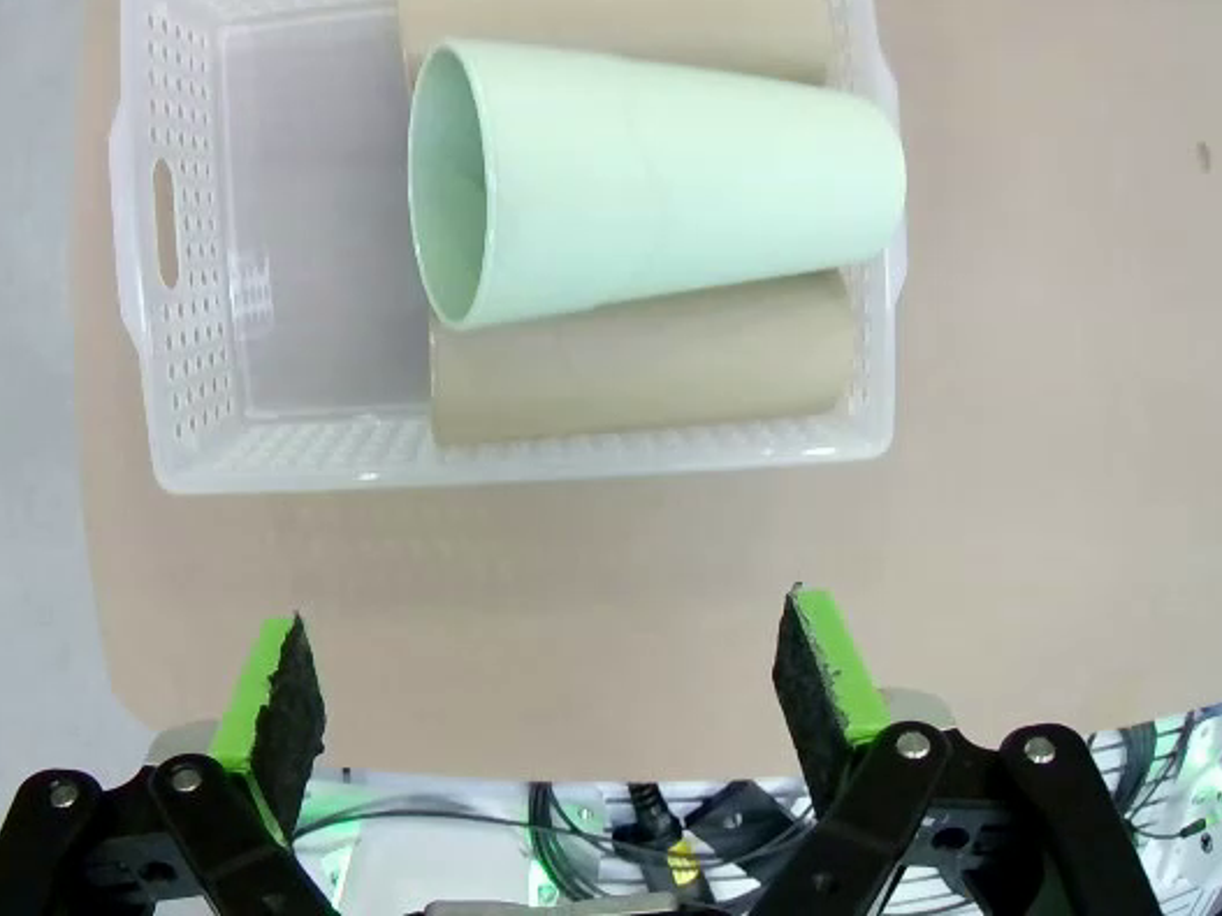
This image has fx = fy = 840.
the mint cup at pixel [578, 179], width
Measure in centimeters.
About 7.1 centimetres, judging by the image.
